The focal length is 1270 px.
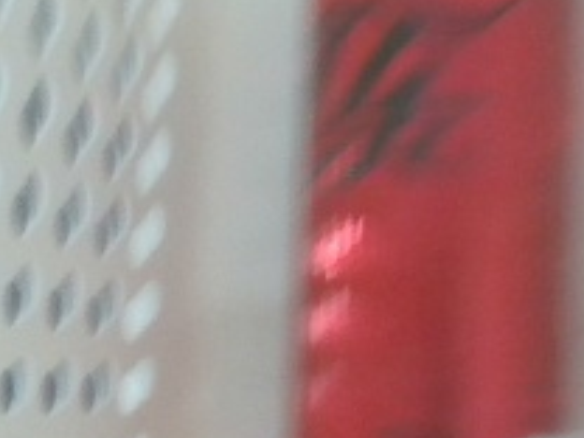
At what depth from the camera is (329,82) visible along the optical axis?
0.219 metres

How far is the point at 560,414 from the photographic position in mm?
212

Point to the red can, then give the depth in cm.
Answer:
(433, 262), 20.7 cm

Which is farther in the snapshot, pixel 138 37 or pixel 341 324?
pixel 138 37

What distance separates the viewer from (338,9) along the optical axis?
0.220 m

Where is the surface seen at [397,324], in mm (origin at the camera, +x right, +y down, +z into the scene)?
(17, 17, 207)

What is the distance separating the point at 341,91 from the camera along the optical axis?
0.217 meters

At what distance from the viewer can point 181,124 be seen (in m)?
0.278

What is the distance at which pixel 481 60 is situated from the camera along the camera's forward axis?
0.209 m

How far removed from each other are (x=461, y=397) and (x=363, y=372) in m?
0.017

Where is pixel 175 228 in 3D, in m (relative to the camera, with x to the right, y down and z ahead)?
(-0.024, 0.002, 0.277)

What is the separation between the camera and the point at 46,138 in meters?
0.233

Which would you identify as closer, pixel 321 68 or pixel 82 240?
pixel 321 68

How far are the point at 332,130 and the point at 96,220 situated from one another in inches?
2.20

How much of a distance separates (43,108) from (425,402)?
0.085m

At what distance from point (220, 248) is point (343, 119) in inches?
2.90

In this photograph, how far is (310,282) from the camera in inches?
8.64

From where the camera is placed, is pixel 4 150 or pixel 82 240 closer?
pixel 4 150
